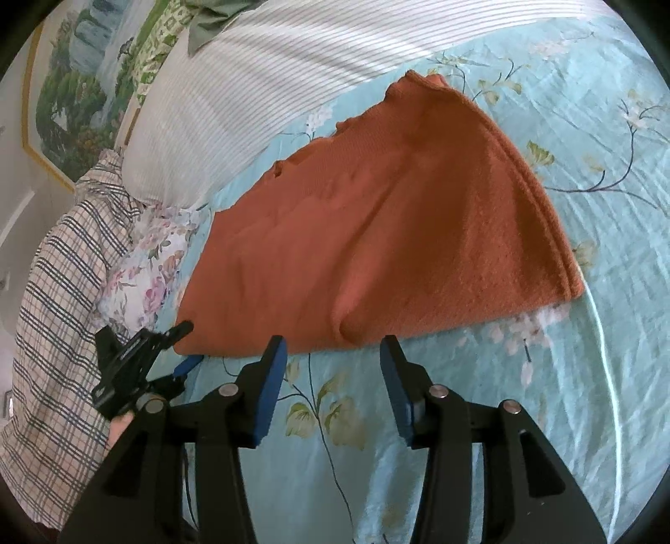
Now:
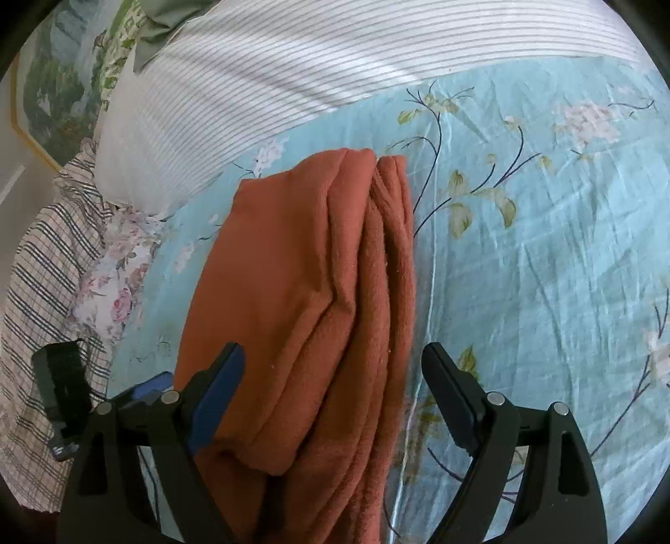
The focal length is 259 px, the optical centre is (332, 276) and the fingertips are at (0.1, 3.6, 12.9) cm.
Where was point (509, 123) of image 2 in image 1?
[502, 58]
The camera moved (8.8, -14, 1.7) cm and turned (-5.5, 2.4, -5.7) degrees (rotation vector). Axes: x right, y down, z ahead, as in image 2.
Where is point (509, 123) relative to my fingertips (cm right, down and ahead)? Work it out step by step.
Match in image 1: (502, 58)
Lens distortion: too large to triangulate
Depth by eye ≈ 14.2 cm
Right of the camera ≈ 14.1 cm
Down from the camera ≈ -12.2 cm
From the fingertips = (right, down, depth) − fingertips = (14.1, -12.2, 14.2) − (0.1, 3.6, 12.9) = (14.0, -15.8, 1.3) cm
Between the fingers? no
